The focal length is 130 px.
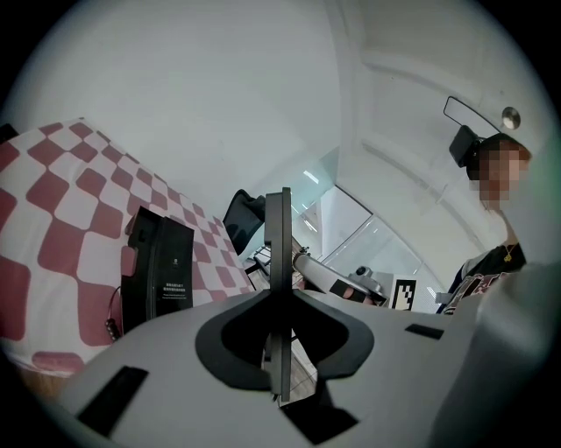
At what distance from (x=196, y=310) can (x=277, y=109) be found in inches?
52.73

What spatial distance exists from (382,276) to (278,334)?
0.167m

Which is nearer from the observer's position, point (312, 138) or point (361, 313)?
point (361, 313)

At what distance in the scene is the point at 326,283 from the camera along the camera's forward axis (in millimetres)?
157

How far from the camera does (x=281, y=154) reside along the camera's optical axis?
126.7cm

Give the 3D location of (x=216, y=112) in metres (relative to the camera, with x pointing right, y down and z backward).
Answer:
(-0.449, -0.803, -0.702)

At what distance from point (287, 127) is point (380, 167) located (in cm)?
170.1

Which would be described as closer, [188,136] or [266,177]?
[188,136]

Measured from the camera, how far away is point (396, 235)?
1627 millimetres

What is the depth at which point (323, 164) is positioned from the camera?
167.7 centimetres

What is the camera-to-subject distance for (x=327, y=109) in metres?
1.105

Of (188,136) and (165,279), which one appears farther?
(188,136)

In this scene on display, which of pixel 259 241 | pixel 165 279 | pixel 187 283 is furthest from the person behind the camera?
pixel 259 241

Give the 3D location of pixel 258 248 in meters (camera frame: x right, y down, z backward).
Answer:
(-0.389, 0.384, -2.306)

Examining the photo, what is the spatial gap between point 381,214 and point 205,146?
92.31 inches

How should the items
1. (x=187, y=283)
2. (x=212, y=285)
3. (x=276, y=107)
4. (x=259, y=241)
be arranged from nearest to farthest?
(x=187, y=283) < (x=212, y=285) < (x=276, y=107) < (x=259, y=241)

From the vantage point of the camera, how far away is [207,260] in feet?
1.259

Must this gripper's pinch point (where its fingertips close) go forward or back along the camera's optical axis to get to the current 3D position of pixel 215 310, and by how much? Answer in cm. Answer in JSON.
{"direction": "back", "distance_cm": 4.2}

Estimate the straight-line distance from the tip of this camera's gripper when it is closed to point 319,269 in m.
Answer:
0.071

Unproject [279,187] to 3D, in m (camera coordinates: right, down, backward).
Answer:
(-0.012, -0.475, -1.574)

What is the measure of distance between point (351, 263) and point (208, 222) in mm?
1894

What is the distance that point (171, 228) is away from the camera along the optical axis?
0.201 meters

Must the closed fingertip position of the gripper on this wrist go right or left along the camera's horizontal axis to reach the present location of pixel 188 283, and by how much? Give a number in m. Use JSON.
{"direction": "left", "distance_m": 0.172}

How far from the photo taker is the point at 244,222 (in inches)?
46.33

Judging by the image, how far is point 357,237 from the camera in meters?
1.831

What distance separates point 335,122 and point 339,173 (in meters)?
0.950

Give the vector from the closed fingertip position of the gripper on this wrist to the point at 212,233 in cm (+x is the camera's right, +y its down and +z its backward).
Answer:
(-30.4, -2.4, -43.4)
